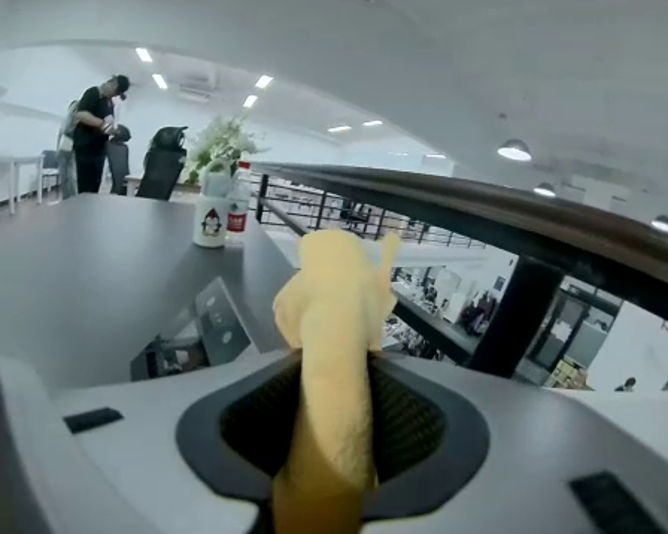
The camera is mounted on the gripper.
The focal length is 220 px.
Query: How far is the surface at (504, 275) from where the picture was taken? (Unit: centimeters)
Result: I'd estimate 599 cm.
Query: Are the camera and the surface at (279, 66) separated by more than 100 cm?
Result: Yes
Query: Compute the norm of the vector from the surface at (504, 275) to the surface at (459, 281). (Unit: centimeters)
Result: I'd say 142 cm.
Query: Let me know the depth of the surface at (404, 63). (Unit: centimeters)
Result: That's 242 cm.
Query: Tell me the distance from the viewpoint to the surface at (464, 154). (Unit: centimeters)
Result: Roughly 384 cm from the viewpoint.
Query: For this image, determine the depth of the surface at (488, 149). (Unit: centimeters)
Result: Looks like 395 cm.
